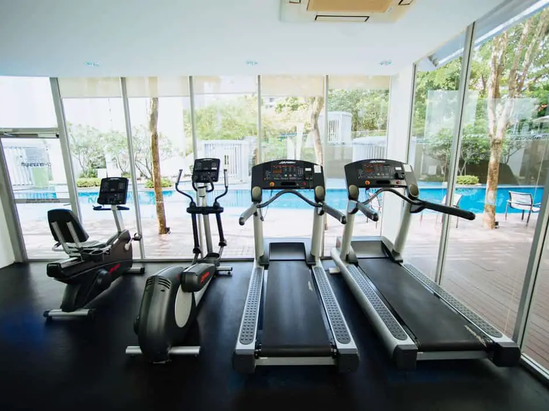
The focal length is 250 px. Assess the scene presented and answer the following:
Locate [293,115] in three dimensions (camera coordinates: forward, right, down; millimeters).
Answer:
(4124, 313, -1487)

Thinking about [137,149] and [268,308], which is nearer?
[268,308]

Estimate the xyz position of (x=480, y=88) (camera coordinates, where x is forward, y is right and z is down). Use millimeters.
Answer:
(2629, 2205, -1256)

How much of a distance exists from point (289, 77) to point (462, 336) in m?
3.87

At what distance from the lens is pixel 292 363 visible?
6.38ft

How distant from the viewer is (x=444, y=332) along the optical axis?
2.08 m

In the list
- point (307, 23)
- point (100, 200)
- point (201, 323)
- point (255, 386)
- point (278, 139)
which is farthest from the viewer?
point (278, 139)

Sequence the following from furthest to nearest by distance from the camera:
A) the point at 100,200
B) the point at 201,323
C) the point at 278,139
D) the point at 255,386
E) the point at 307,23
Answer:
the point at 278,139 → the point at 100,200 → the point at 201,323 → the point at 307,23 → the point at 255,386

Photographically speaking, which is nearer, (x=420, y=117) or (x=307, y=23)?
(x=307, y=23)

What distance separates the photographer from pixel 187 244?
475 cm

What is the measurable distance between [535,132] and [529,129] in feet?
0.22

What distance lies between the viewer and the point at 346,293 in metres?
3.21

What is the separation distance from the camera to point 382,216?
4434 mm

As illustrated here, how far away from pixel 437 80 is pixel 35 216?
22.4 feet

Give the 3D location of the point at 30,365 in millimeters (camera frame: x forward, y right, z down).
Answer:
(2232, -2142, 1410)

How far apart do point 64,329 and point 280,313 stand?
235cm

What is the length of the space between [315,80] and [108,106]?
132 inches

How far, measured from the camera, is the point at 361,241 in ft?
12.3

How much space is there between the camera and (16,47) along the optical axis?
2802mm

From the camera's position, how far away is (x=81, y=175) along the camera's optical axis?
4.36m

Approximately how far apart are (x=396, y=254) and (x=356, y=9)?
2.86m

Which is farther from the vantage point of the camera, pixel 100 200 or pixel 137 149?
pixel 137 149

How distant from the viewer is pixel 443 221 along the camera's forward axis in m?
2.97
